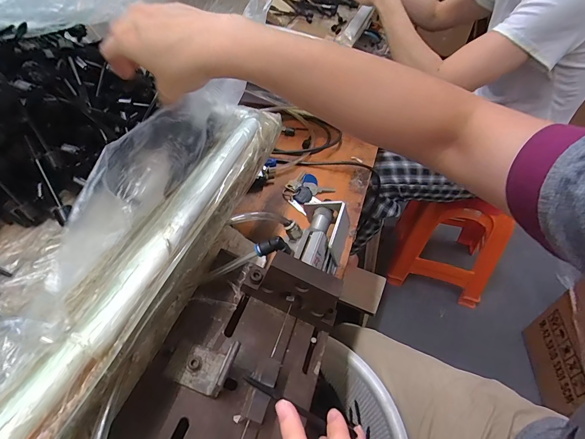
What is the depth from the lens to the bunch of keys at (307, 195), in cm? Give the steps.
Edge pixels: (283, 193), (334, 189)
Actual size across the view ~ 8.5 cm
Size in pixels = sqrt((334 - 283)**2 + (193 - 189)**2) = 51 px
Focal length ~ 320 px
Depth = focal length * actual size / size in pixels = 320 * 8.5 / 51 = 53.3 cm
